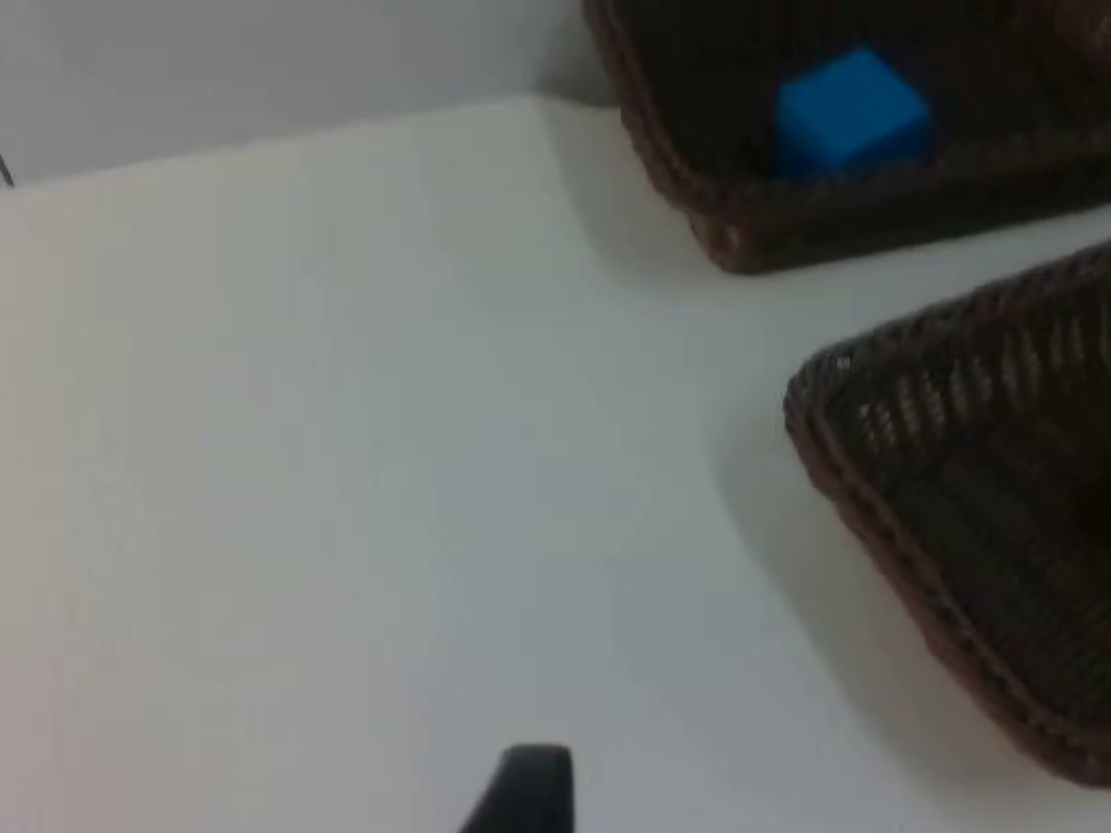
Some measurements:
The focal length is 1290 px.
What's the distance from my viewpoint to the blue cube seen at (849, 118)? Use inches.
around 22.6 inches
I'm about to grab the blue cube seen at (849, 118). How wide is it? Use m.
around 0.065 metres
